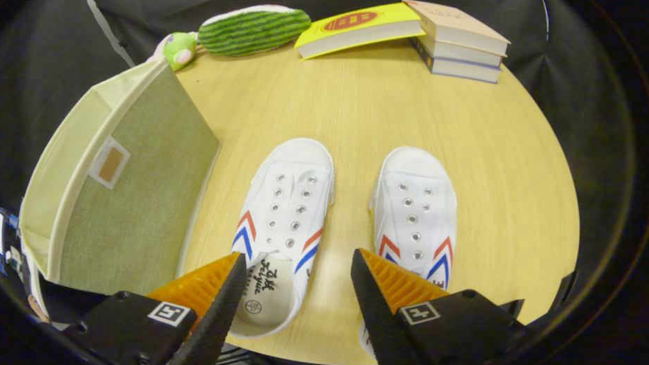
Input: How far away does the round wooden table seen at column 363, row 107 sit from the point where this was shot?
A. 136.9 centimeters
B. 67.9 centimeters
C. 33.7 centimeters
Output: C
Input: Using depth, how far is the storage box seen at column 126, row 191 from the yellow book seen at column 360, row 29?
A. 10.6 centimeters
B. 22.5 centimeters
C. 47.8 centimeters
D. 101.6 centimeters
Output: C
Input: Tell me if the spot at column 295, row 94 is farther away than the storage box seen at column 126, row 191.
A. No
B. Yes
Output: B
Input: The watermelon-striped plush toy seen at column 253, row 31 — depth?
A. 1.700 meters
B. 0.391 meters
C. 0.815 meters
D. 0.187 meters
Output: B
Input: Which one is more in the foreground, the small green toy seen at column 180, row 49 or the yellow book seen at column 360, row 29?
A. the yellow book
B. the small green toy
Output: A
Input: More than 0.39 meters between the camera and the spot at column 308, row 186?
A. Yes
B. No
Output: B
